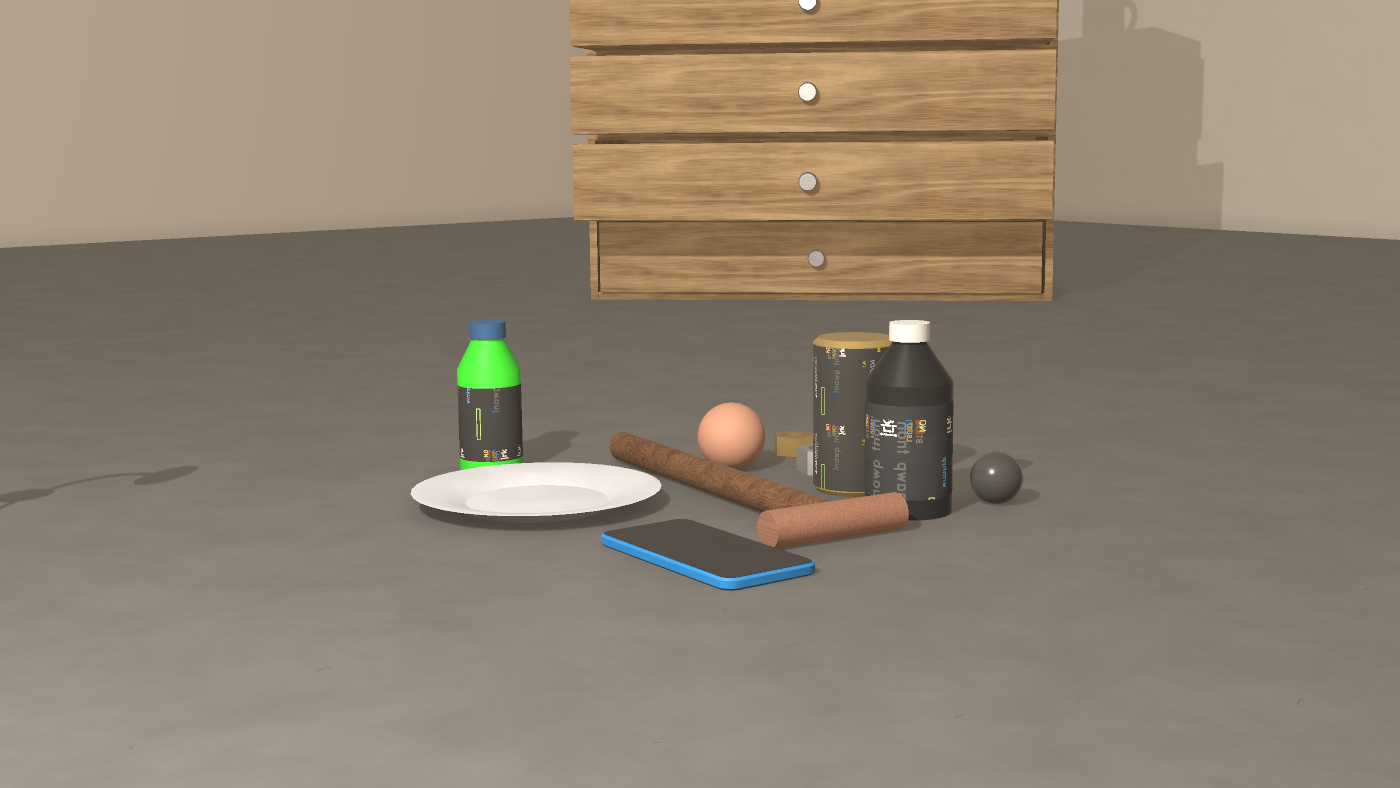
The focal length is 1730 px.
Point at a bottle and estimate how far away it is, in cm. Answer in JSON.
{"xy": [910, 424], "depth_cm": 125.6}
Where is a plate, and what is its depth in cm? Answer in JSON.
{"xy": [536, 491], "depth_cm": 135.9}
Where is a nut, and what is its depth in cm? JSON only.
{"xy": [791, 442], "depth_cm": 150.2}
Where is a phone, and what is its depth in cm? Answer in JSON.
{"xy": [708, 554], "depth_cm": 114.4}
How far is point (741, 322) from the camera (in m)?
2.462
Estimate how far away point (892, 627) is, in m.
1.007
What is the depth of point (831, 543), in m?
1.203
